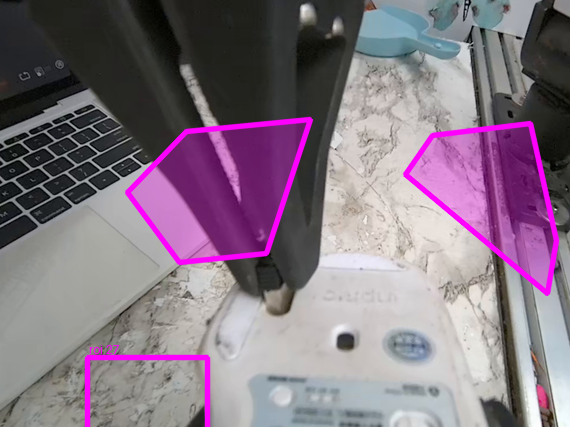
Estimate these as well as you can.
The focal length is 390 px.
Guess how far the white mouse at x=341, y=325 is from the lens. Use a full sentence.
The white mouse at x=341, y=325 is at a depth of 0.09 meters.
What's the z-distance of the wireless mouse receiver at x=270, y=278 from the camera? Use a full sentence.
The wireless mouse receiver at x=270, y=278 appears at a camera distance of 0.10 meters.
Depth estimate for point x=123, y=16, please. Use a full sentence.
Point x=123, y=16 appears at a camera distance of 0.07 meters.
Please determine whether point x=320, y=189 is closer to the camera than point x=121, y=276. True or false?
true
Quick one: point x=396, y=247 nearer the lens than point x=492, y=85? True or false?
true
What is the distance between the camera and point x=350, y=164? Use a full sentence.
Point x=350, y=164 is at a depth of 0.37 meters.
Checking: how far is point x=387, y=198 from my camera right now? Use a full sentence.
From the viewpoint of this photo, point x=387, y=198 is 0.34 meters away.
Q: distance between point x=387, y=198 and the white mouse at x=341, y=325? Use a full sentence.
The segment joining point x=387, y=198 and the white mouse at x=341, y=325 has a length of 0.26 meters.
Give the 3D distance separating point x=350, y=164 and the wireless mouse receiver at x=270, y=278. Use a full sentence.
From point x=350, y=164 to the wireless mouse receiver at x=270, y=278 it is 0.29 meters.
